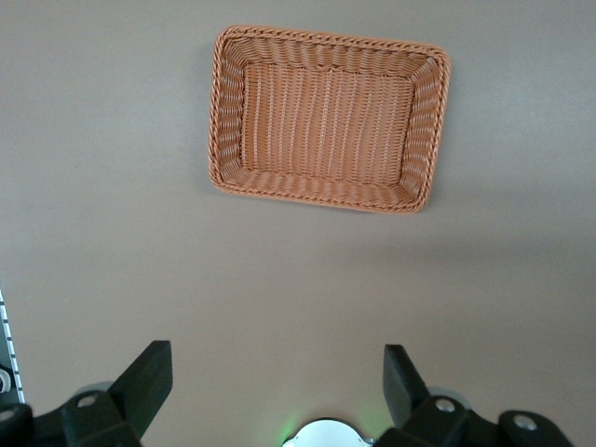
* **depth of the point at <253, 255>:** 0.656 m.
* **range to the point at <199, 361>:** 0.711 m.
* **distance from the point at <102, 14> to the point at <253, 255>:** 0.471 m.
* **the point at <102, 14> depth from viewpoint:** 0.585 m.
* **the point at <493, 237> distance from viewpoint:** 0.619 m.
* **closer to camera (the point at <258, 83> vs the point at <376, 355>):** The point at <258, 83>.
* **depth at the point at <294, 20>:** 0.567 m.
